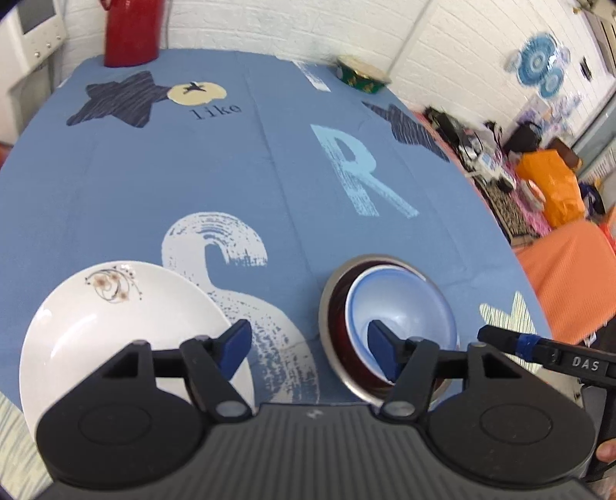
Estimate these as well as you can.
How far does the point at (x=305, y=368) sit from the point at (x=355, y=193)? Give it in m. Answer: Estimated: 0.244 metres.
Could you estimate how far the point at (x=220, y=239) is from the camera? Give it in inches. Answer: It's 10.6 inches away.
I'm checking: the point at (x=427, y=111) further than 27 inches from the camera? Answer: Yes.
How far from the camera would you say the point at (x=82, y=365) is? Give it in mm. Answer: The depth is 150 millimetres.
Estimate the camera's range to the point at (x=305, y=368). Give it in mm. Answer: Its depth is about 229 millimetres.
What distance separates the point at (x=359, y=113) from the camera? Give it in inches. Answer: The depth is 21.6 inches.
